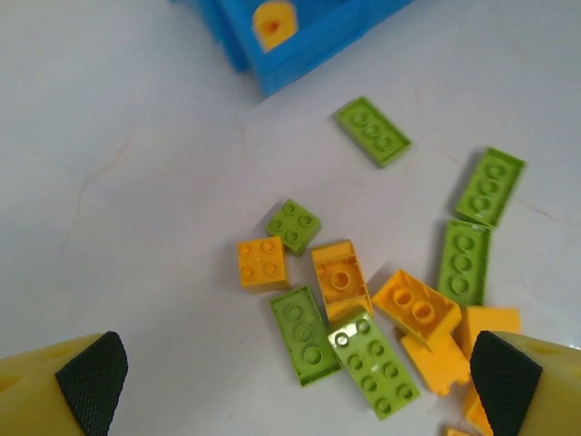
In this image, which is closer: the green brick located at (374, 363) or the spot at (18, 315)?
The green brick located at (374, 363), by the look of it.

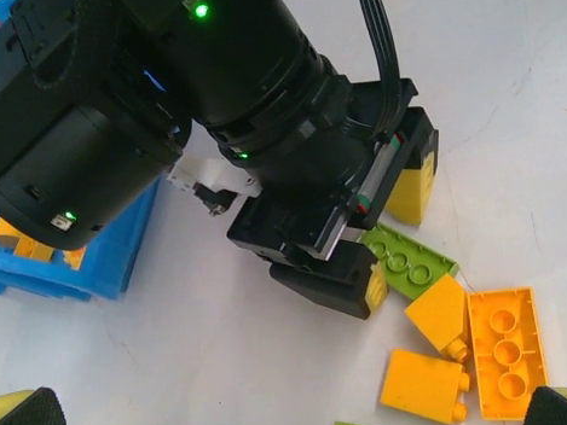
In this image, which is closer: the spot at (528, 83) or the spot at (155, 238)?
The spot at (528, 83), by the look of it.

